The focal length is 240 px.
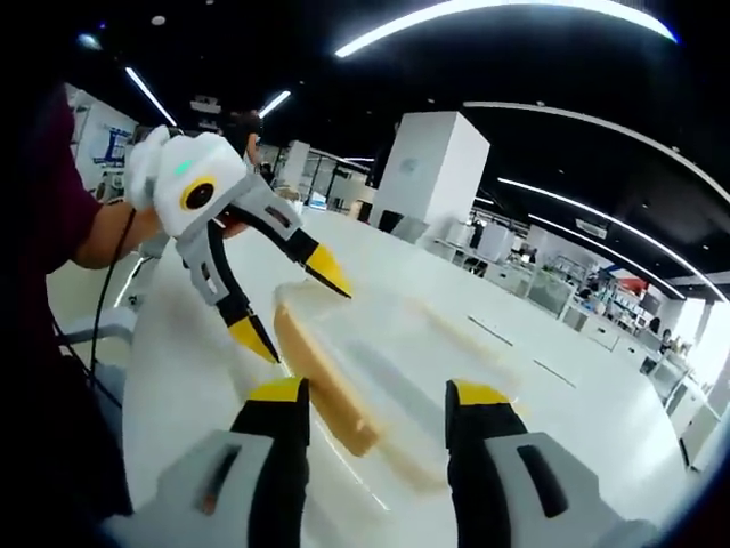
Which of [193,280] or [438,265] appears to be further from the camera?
[438,265]

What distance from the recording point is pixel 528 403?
0.253 metres

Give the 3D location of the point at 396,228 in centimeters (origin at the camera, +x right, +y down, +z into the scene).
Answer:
(15.4, -45.6, 221.4)

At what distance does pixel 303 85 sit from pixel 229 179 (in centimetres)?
472.9

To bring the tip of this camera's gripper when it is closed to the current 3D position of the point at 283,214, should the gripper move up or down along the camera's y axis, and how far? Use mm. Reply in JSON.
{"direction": "up", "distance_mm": 108}

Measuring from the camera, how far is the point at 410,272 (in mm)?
739

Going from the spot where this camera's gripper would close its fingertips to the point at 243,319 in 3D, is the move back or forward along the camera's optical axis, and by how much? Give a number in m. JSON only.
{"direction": "forward", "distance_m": 0.042}

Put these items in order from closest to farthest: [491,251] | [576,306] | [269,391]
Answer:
1. [269,391]
2. [576,306]
3. [491,251]

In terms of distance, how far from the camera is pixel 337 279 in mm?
198

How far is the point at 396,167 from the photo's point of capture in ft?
11.888

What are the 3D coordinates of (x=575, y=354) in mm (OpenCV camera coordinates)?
(552, 216, 488)

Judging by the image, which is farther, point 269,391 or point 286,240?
point 286,240

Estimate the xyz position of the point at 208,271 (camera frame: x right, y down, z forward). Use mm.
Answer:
(-142, -6, 163)

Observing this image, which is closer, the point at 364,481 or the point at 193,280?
the point at 364,481

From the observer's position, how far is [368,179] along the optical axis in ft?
13.811

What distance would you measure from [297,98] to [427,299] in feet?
17.050

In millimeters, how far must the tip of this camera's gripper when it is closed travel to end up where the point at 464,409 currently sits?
53

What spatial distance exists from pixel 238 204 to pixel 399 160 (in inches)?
153.27

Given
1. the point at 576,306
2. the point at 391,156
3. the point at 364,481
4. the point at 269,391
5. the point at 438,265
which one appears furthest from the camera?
the point at 391,156

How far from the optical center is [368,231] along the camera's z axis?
1370 millimetres

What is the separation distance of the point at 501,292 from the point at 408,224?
133.9 cm

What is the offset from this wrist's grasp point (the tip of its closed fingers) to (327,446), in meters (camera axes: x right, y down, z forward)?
(-0.050, 0.071, 0.017)

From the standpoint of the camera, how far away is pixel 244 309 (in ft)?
0.558

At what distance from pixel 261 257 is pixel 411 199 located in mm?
3175

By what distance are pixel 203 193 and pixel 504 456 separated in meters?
0.204

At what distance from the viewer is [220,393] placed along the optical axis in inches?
5.83

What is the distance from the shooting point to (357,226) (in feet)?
4.484
